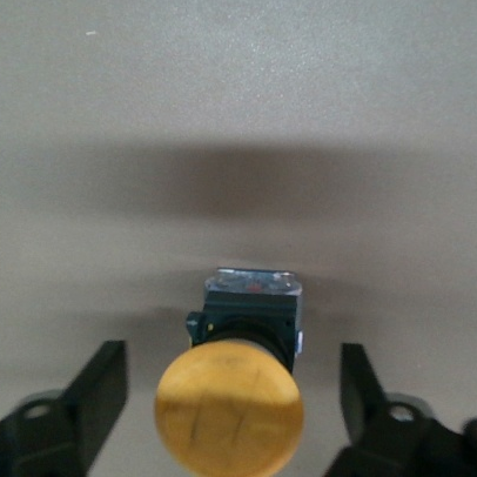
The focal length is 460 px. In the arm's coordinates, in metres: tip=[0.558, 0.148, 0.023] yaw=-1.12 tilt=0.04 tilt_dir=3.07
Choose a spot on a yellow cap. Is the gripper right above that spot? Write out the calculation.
Yellow cap: pixel (229, 405)
Going straight down, the gripper lands at: (237, 362)
Gap right in the image ≈ 0.002 m
Gap up in the image ≈ 0.016 m (as if seen from straight overhead; perspective puts the point's pixel below the landing spot)
Image right, in the arm's axes = (cos(yaw), sin(yaw)) = (cos(-1.12), sin(-1.12)) = (0.436, -0.900)
Image up, in the arm's axes = (-sin(yaw), cos(yaw)) = (0.900, 0.436)
Move = gap right · image right + gap up · image up = 0.002 · (0.436, -0.900) + 0.016 · (0.900, 0.436) = (0.015, 0.005) m
Target = tip + move = (0.558, 0.148) + (0.015, 0.005) = (0.573, 0.153) m
Distance to move = √(0.015² + 0.005²) = 0.016 m
Lined up (within 0.02 m)? 0.016 < 0.02, so yes
